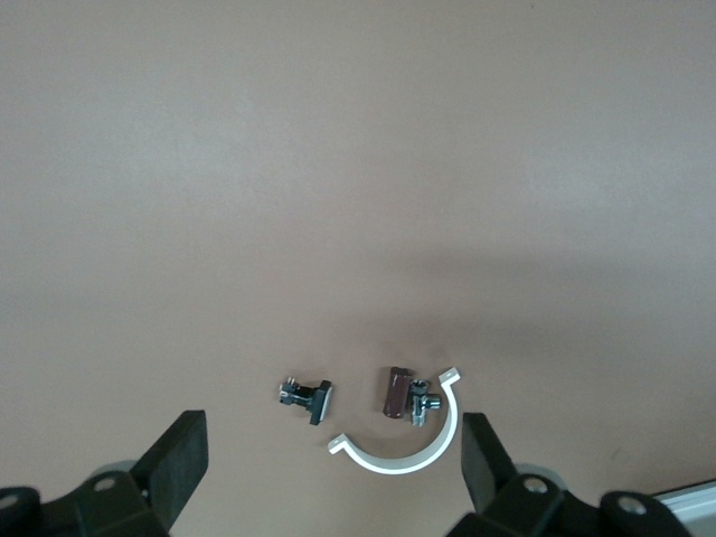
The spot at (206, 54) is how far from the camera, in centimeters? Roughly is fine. ~51 cm
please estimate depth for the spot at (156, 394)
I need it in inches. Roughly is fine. ~23 in
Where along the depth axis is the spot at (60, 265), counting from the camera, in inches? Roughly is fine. ~21 in
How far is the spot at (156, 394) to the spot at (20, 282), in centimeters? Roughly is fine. ~22 cm
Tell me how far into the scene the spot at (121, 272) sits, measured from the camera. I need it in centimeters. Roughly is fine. ~55 cm
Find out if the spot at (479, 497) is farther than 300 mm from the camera no
